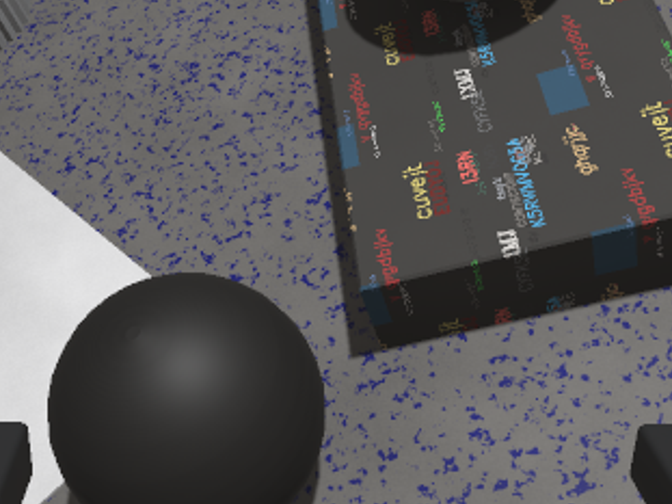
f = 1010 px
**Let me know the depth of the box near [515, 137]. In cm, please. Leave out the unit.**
27.6

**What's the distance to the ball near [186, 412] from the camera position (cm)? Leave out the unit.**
20.9

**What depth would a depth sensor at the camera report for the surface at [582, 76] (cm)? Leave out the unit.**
28.4

